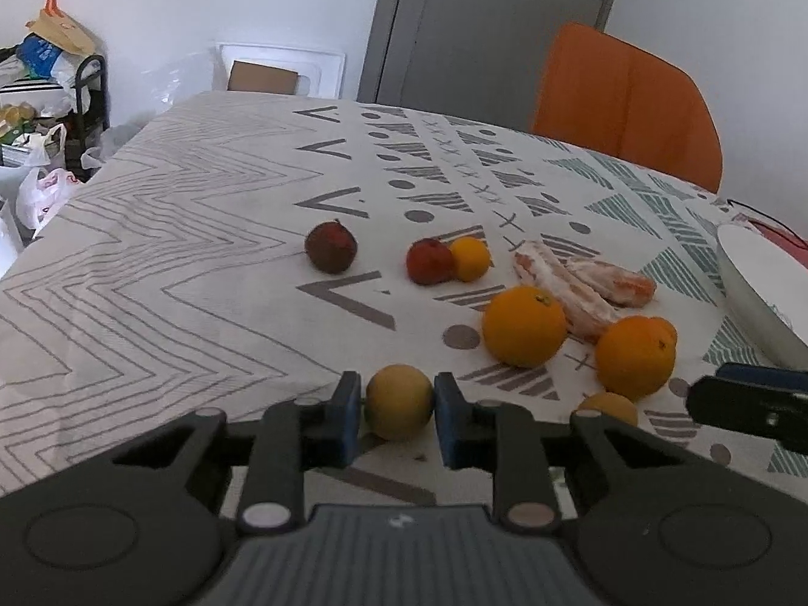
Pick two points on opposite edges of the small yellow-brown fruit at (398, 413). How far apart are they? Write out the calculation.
Physical size ~ 2.5 cm
Endpoints: (398, 364), (398, 441)
Size in the image = 441 - 364 = 77 px
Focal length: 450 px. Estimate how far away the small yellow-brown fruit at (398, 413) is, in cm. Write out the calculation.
Depth = focal length * physical size / size in the image = 450 * 2.5 / 77 = 14.6 cm
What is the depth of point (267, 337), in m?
0.18
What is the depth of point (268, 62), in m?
1.42
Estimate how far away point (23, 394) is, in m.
0.12
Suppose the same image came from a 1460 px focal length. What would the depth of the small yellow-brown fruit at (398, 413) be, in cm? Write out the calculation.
Depth = focal length * physical size / size in the image = 1460 * 2.5 / 77 = 47.4 cm
